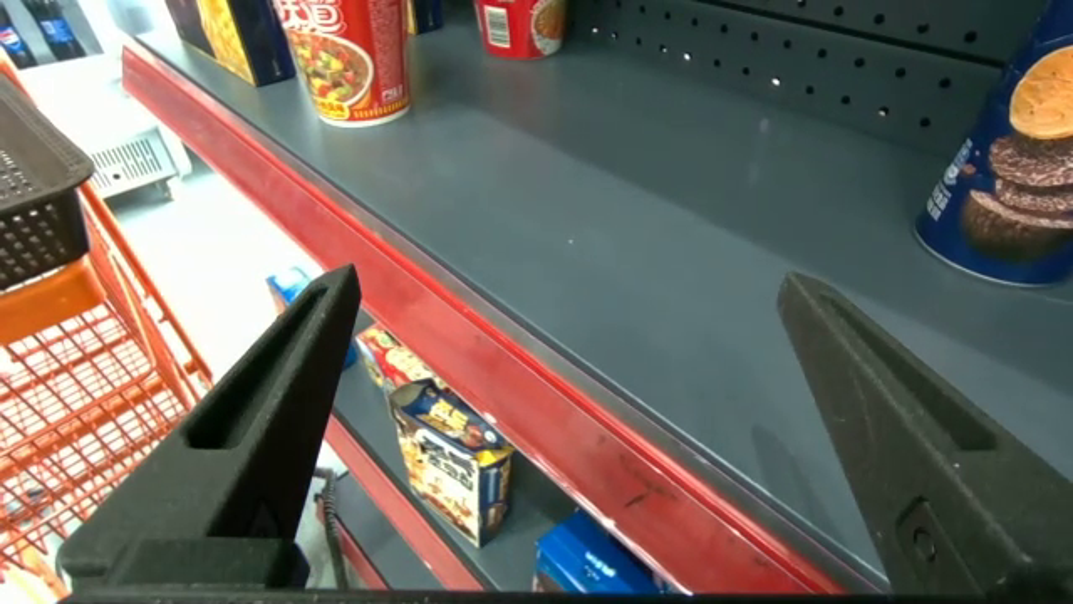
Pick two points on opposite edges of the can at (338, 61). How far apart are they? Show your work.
Real size ≈ 7.2 cm
Endpoints: (295, 65), (405, 57)
Apparent size = √((405 − 295)² + (65 − 57)²) = 110 px
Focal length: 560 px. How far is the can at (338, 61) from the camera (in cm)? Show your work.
Distance from the camera = focal length × real size / apparent size = 560 × 7.2 / 110 = 36.7 cm
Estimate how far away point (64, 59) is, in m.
1.53
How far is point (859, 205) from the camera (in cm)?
32.6
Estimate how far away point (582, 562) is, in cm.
42.9
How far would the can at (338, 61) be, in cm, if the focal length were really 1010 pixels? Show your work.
Distance from the camera = focal length × real size / apparent size = 1010 × 7.2 / 110 = 66.1 cm
